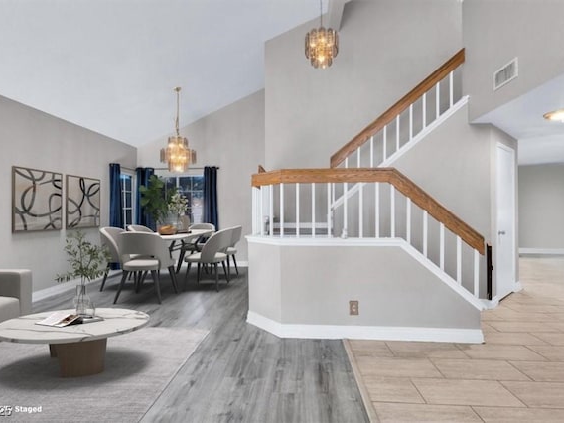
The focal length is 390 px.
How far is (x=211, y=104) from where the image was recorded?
7.75 meters

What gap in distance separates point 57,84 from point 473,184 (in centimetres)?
524

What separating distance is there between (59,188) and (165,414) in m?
4.49

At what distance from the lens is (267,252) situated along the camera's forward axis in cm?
380

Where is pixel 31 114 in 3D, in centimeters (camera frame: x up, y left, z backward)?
(127, 328, -505)

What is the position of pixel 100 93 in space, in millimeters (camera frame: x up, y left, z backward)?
(1667, 2568, -5488)

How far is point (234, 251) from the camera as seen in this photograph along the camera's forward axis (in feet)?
22.3

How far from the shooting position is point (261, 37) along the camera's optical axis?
5818 millimetres

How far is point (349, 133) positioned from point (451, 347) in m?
3.38

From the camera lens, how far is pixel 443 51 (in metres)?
5.64

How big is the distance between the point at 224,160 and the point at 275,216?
2785mm

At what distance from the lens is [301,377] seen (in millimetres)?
2750

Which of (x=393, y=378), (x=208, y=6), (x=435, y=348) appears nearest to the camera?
(x=393, y=378)

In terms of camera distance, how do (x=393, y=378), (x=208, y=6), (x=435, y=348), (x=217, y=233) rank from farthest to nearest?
1. (x=217, y=233)
2. (x=208, y=6)
3. (x=435, y=348)
4. (x=393, y=378)

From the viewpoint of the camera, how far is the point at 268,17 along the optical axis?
5372mm

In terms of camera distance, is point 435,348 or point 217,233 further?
point 217,233

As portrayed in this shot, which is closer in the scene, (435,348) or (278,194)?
(435,348)

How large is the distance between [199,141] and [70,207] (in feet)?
10.2

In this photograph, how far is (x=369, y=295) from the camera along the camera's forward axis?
359 cm

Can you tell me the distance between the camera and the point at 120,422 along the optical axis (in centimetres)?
211

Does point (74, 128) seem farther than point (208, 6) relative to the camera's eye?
Yes

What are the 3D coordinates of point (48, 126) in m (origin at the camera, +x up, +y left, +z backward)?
(1.19, 3.27, -5.39)

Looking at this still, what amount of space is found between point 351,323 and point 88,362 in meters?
2.17
